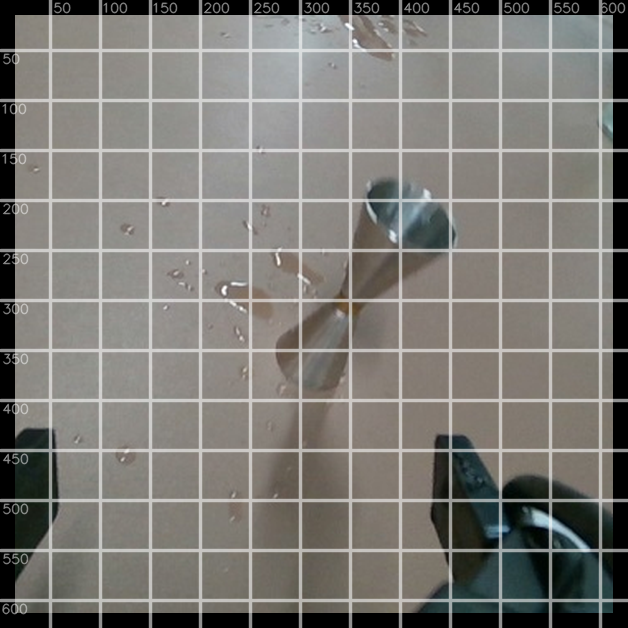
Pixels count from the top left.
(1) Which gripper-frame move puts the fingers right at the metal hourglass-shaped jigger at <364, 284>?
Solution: 4.9 centimetres right / 1.8 centimetres up / 15.5 centimetres forward
